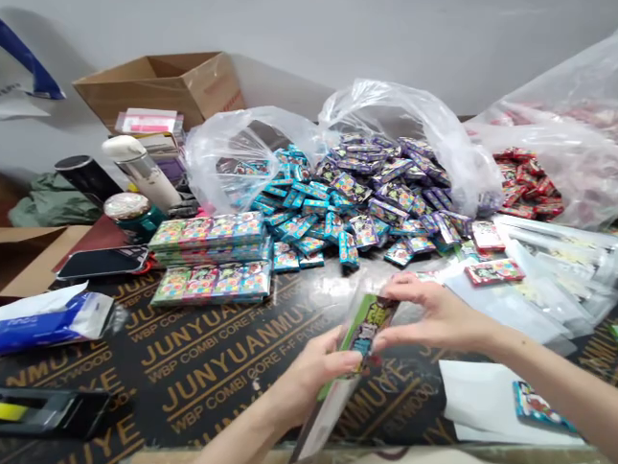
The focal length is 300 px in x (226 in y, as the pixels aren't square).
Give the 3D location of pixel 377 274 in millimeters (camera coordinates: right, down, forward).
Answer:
(130, 101, 569)

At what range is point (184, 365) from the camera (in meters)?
0.487

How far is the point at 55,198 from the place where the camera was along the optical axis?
4.379 ft

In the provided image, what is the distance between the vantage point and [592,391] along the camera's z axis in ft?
0.782

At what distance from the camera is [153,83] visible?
67.5 cm

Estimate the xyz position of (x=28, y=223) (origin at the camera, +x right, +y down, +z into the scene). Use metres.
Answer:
(-1.178, -0.062, 1.364)

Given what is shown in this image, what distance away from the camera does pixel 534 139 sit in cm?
50.6

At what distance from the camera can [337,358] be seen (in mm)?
268

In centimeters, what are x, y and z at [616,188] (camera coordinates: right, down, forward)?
(56.2, -10.7, 49.9)

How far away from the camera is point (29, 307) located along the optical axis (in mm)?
518

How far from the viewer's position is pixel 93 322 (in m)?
0.535

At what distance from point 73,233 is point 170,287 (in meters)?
0.695

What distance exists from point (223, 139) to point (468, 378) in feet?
2.188

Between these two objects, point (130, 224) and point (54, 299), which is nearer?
point (54, 299)

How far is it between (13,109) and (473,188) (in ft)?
5.320

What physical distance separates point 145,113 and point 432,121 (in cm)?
68.9

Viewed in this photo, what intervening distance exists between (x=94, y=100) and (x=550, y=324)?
3.638 ft

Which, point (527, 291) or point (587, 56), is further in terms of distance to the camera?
point (587, 56)

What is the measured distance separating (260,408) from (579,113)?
38.11 inches

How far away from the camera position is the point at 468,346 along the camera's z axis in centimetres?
26.5
